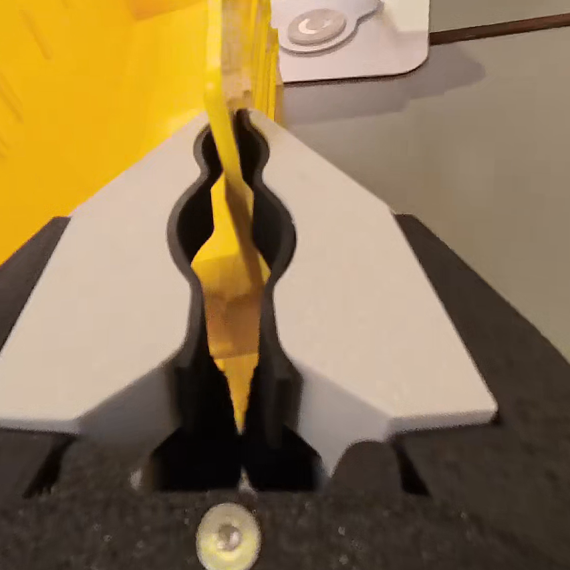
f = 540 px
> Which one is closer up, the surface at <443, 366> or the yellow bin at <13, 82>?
the surface at <443, 366>
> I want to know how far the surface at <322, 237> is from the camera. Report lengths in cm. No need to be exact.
9 centimetres
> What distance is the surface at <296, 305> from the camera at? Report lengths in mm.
81 millimetres
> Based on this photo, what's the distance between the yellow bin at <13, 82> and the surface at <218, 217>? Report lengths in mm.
104 millimetres
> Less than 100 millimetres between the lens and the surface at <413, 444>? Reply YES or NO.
YES
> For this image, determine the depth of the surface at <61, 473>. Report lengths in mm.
63 millimetres
